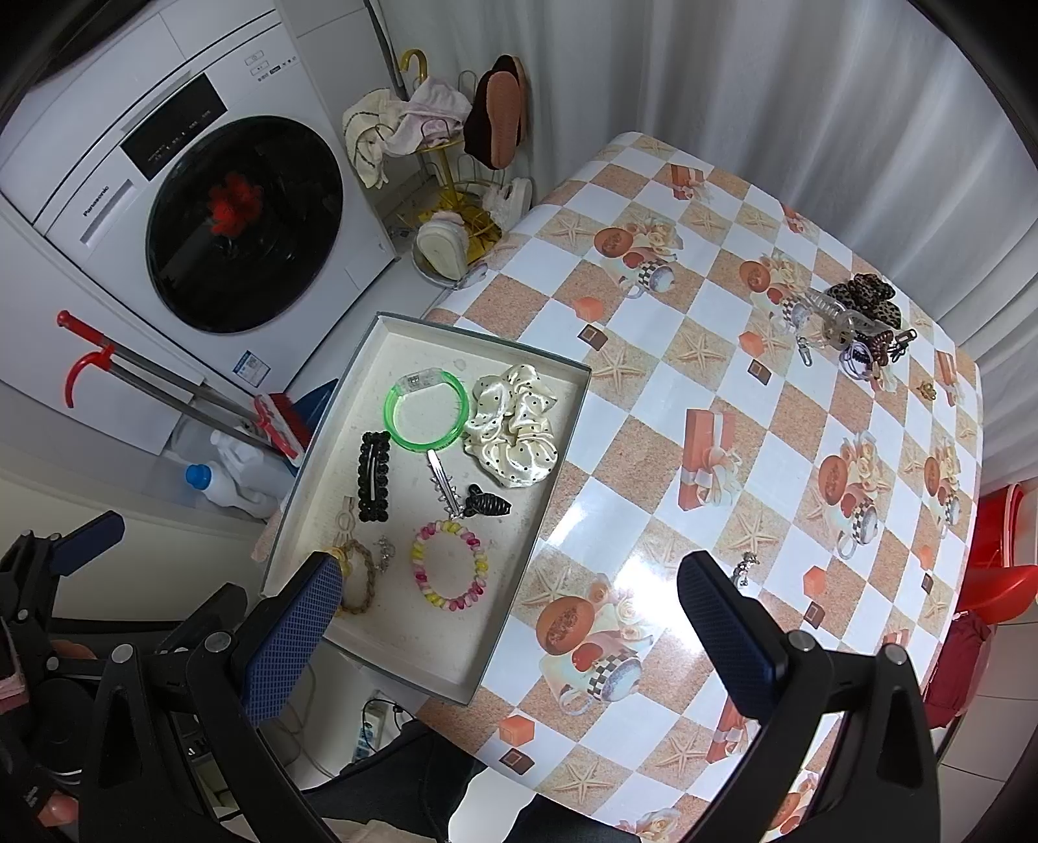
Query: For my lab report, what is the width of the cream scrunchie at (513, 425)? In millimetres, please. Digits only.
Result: 71
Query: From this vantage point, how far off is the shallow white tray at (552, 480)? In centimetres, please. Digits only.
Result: 31.0
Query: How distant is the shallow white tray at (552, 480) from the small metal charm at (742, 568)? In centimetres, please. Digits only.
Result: 18.9
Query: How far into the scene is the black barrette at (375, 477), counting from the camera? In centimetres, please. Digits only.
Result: 33.6
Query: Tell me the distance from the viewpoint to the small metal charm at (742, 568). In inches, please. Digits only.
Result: 11.6
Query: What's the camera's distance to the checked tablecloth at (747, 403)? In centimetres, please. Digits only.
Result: 33.6
